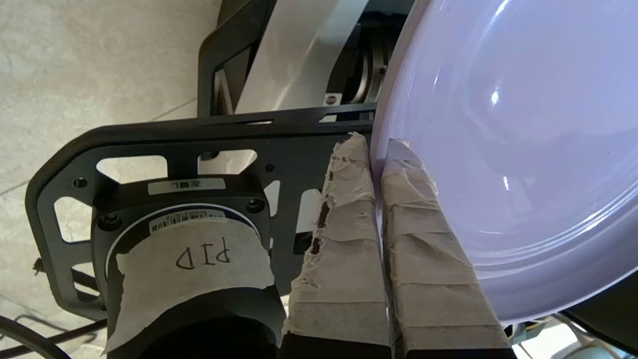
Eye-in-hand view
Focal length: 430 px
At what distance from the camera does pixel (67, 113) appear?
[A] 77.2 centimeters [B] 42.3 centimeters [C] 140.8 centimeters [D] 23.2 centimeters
[A] 77.2 centimeters
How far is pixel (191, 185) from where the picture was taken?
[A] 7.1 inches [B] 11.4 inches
[B] 11.4 inches
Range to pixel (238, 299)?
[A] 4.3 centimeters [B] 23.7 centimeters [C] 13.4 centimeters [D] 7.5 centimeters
[B] 23.7 centimeters
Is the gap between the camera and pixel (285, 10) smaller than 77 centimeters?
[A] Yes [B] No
[A] Yes
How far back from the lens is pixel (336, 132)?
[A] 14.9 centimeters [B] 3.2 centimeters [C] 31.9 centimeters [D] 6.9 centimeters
[C] 31.9 centimeters
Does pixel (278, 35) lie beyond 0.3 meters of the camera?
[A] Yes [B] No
[A] Yes
